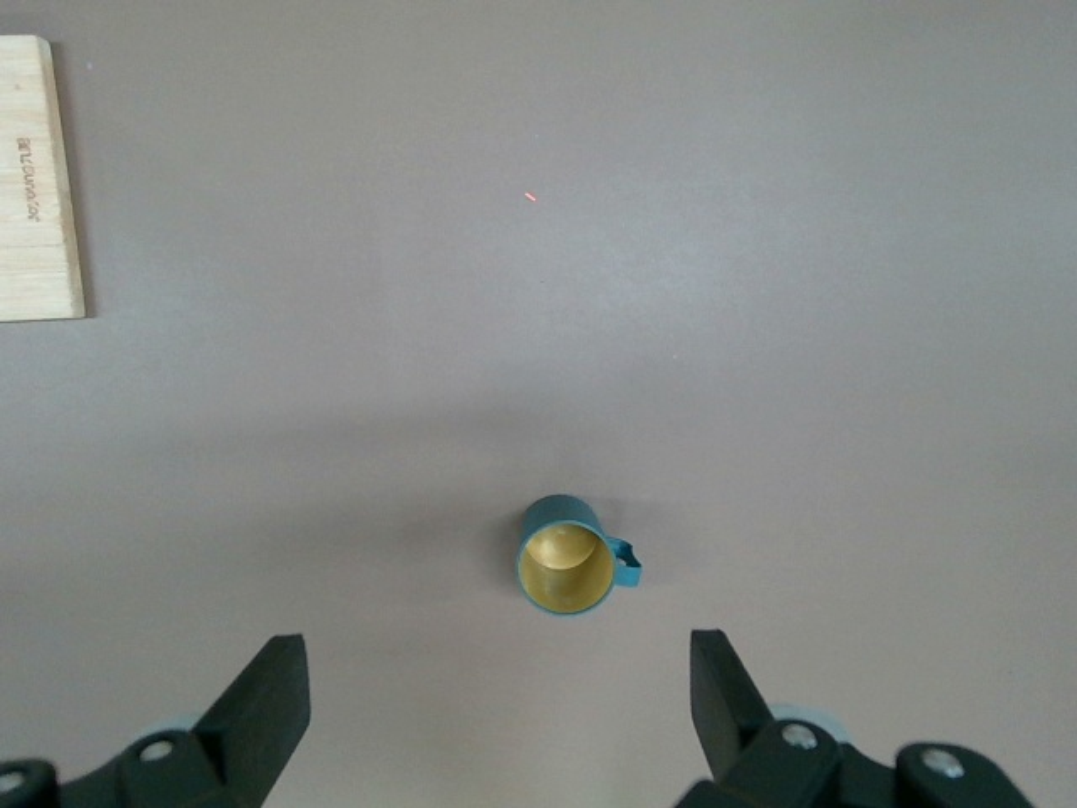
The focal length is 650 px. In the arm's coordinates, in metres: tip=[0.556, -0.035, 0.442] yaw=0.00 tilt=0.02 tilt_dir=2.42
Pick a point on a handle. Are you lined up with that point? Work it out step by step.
Handle: pixel (630, 568)
Where the gripper would land: (532, 420)
Gap right in the image ≈ 0.081 m
Gap up in the image ≈ -0.114 m
Image right, in the arm's axes = (cos(yaw), sin(yaw)) = (cos(0.00), sin(0.00)) = (1.000, 0.000)
Image up, in the arm's axes = (-sin(yaw), cos(yaw)) = (0.000, 1.000)
Move = gap right · image right + gap up · image up = 0.081 · (1.000, 0.000) + (-0.114) · (0.000, 1.000) = (0.081, -0.114) m
New position = tip + move = (0.556, -0.035) + (0.081, -0.114) = (0.637, -0.149) m
Length of the move = √(0.081² + (-0.114)²) = 0.140 m
Lined up (within 0.02 m)? 0.140 ≥ 0.02, so no
